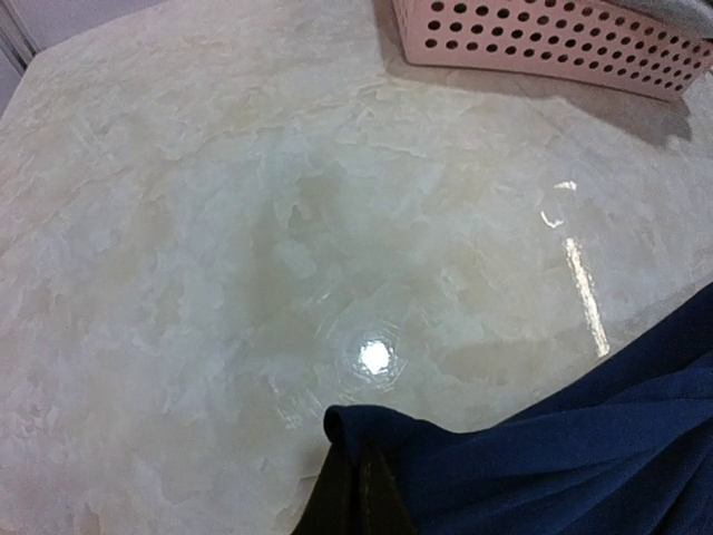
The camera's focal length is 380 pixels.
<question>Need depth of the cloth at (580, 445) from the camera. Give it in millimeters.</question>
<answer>100</answer>
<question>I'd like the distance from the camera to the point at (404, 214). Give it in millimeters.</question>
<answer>200</answer>
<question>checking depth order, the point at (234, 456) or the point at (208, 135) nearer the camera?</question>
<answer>point at (234, 456)</answer>
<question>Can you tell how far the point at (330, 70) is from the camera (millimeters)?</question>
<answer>248</answer>
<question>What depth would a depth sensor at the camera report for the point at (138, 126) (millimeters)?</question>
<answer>234</answer>
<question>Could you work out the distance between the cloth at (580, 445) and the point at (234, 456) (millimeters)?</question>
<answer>143</answer>
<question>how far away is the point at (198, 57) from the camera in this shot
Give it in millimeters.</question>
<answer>263</answer>
